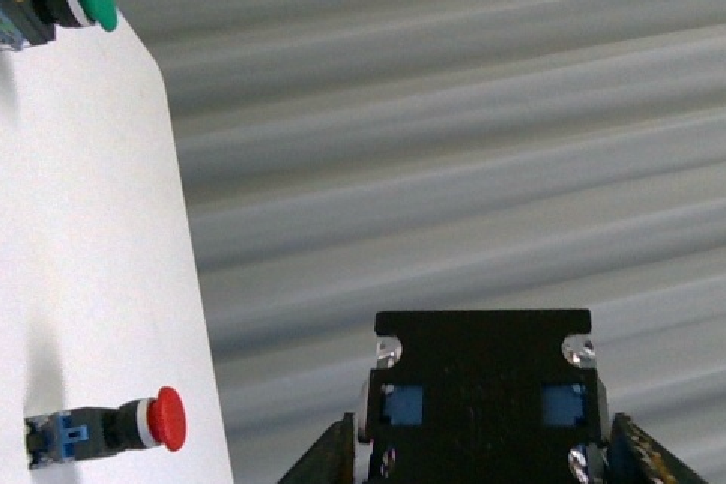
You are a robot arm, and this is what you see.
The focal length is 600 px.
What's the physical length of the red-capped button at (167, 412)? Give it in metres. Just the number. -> 0.035
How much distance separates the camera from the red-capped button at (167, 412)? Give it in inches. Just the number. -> 13.4
